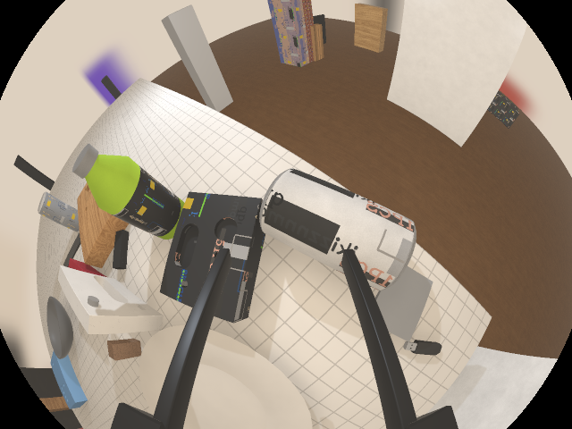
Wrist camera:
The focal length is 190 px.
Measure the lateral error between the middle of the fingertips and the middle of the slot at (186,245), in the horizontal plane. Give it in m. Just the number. 0.11
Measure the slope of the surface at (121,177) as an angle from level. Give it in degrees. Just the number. 60
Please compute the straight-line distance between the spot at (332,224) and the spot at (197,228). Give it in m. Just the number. 0.14
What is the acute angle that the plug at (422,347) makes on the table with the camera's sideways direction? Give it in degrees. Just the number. 21
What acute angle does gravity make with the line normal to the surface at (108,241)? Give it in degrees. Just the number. 90
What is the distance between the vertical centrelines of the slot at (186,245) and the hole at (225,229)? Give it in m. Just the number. 0.05
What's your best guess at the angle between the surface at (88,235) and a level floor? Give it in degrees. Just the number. 0
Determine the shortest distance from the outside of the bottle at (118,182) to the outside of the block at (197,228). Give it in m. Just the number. 0.02
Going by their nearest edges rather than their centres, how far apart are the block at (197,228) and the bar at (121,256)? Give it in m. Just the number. 0.12
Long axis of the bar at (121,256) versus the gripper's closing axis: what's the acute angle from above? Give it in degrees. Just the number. 80
